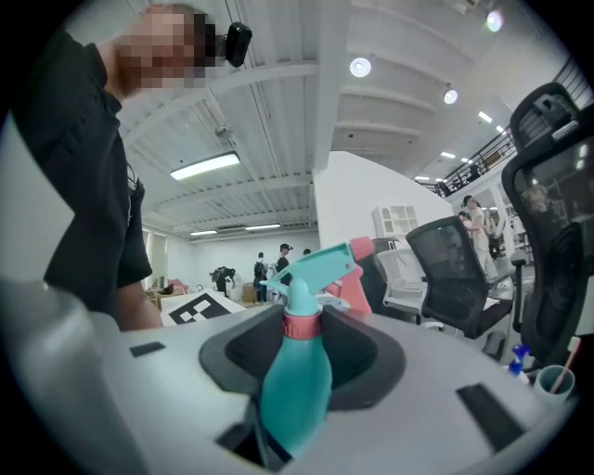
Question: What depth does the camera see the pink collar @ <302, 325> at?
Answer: about 10 cm

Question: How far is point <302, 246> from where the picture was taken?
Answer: about 475 cm

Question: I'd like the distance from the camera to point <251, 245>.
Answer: about 476 cm

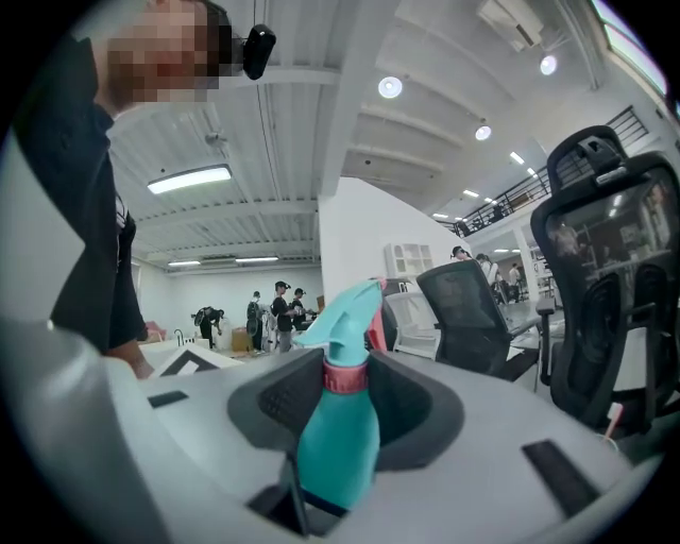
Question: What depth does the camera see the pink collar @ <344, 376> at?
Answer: about 10 cm

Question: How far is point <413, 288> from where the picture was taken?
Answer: about 163 cm

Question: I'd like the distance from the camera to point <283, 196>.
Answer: about 233 cm

